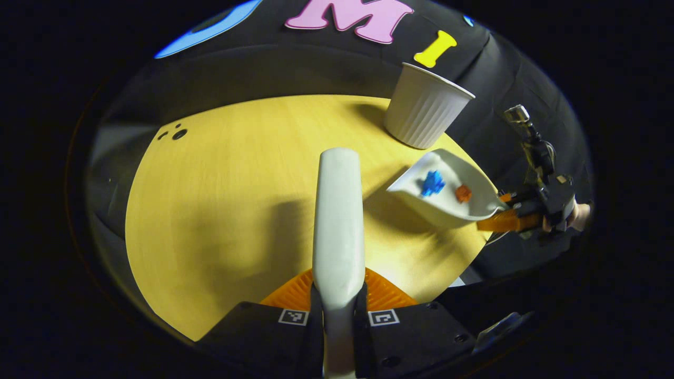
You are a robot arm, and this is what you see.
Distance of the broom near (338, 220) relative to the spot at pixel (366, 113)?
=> approx. 17.5 inches
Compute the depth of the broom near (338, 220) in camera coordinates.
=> approx. 4.5 inches
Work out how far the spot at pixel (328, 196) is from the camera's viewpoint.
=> approx. 4.8 inches
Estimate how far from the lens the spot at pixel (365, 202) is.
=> approx. 10.3 inches
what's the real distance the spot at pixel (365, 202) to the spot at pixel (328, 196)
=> approx. 5.8 inches
